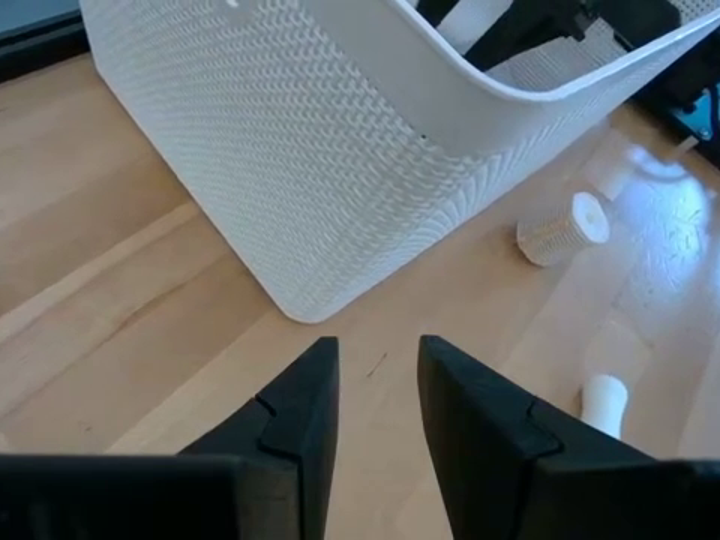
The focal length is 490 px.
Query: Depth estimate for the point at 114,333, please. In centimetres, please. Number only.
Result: 26.2
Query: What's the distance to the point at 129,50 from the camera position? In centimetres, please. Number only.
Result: 27.7
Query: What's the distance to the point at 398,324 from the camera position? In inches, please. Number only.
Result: 13.2
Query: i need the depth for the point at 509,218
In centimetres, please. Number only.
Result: 43.0
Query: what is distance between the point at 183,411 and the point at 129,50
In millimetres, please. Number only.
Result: 212
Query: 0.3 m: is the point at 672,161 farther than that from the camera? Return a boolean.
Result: True
